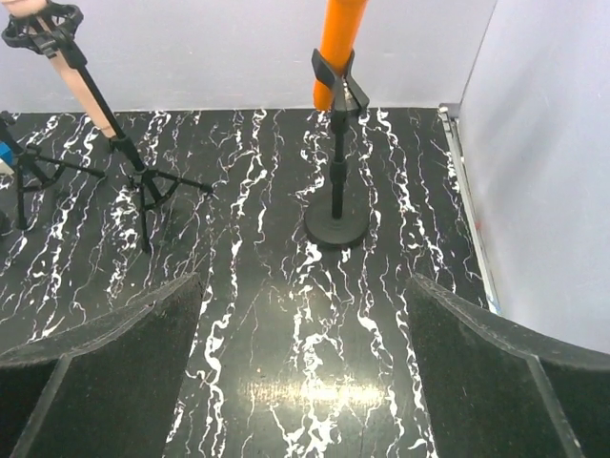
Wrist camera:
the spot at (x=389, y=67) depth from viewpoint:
72.1 centimetres.
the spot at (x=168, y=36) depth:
67.8 centimetres.
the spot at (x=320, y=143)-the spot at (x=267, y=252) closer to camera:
The spot at (x=267, y=252).
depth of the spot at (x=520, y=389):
6.9 centimetres.
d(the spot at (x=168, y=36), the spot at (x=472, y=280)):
67.2 centimetres.
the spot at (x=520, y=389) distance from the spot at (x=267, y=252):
54.5 centimetres.
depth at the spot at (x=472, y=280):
56.5 centimetres.
